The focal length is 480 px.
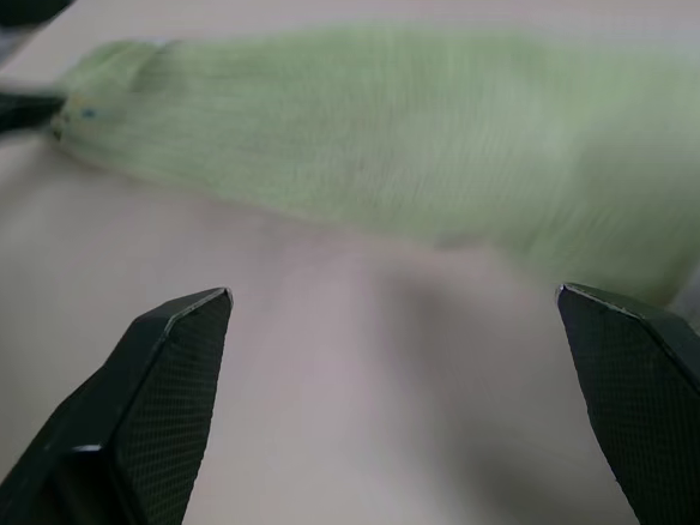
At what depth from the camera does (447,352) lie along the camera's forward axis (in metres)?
0.14

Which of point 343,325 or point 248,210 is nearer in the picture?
point 343,325

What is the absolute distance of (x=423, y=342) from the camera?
14.3cm

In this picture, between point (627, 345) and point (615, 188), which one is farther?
point (615, 188)

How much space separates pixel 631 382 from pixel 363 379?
0.276 ft

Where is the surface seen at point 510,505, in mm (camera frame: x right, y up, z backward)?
(35, -54, -104)

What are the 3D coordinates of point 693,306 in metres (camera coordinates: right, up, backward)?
(0.083, -0.011, -0.112)

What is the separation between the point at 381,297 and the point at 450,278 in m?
0.02

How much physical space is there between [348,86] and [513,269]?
0.12m

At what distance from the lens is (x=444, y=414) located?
0.13 metres

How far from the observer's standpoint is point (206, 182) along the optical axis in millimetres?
235

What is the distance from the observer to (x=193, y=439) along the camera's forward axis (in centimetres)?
7.8

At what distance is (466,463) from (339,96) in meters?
0.16

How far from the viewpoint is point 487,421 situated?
11.8 cm

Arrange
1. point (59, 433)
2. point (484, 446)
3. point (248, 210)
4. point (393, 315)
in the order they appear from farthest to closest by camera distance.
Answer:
1. point (248, 210)
2. point (393, 315)
3. point (484, 446)
4. point (59, 433)

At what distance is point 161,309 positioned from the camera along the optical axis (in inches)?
3.14

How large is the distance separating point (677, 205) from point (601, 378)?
0.231 feet

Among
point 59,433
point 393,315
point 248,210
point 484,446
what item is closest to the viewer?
point 59,433

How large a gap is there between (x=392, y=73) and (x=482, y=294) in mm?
113

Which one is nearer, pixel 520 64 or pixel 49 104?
pixel 520 64

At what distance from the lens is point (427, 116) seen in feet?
0.60

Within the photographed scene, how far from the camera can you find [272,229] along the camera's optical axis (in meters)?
0.20

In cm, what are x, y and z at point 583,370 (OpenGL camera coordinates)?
(4.4, -2.1, -8.9)
